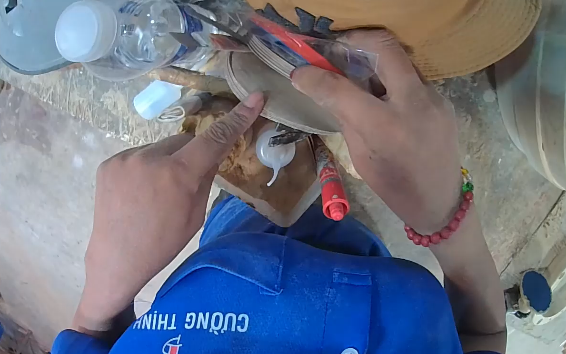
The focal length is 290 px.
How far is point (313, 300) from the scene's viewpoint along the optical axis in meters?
0.175

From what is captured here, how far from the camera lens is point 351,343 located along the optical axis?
0.520 feet

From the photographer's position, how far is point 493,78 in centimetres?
31.0

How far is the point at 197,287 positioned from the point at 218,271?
0.018 meters

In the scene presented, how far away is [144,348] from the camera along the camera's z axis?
149mm

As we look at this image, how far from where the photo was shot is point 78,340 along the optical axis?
190 millimetres

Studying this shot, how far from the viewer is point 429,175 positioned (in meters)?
0.153

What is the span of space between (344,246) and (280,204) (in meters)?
0.083

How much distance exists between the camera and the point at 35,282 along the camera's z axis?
1693 millimetres

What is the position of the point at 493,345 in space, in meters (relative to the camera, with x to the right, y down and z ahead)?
(0.240, 0.176, 0.220)

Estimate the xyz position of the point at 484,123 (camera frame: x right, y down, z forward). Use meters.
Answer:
(0.287, -0.080, 0.341)

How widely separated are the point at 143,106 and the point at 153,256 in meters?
0.191

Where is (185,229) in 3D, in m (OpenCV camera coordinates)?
(-0.062, 0.033, 0.178)

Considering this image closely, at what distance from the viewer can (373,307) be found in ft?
0.564

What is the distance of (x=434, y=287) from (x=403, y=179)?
4.31 inches

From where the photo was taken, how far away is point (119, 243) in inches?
6.32
